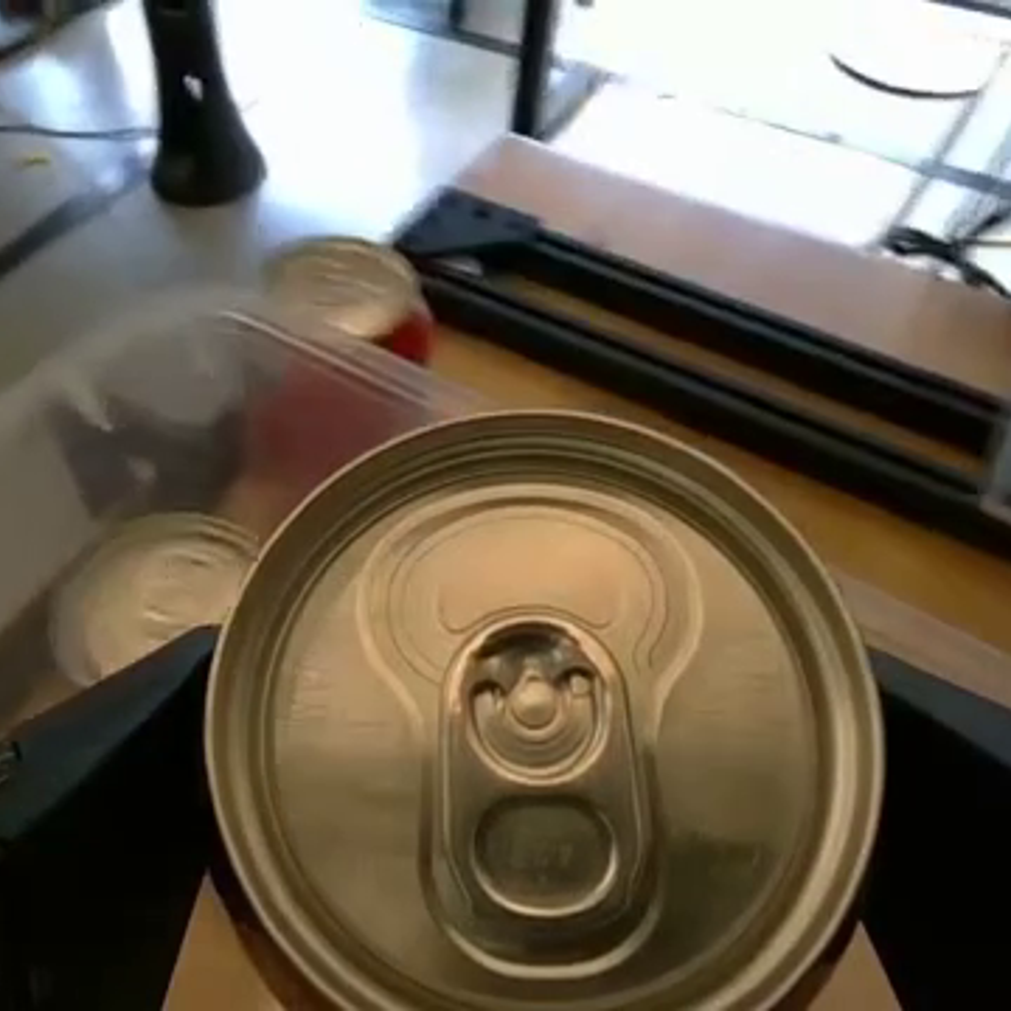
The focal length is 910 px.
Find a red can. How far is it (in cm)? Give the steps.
Location: (341, 279)
Edge pixels: (275, 254), (431, 317)
Size in the image = √((431 − 275)² + (317 − 254)²) = 168 px
Actual size ≈ 5.8 cm
Depth = focal length × actual size / size in the image = 910 × 5.8 / 168 = 31.4 cm
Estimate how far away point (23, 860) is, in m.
0.060
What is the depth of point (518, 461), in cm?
9.3
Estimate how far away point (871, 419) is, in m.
0.420
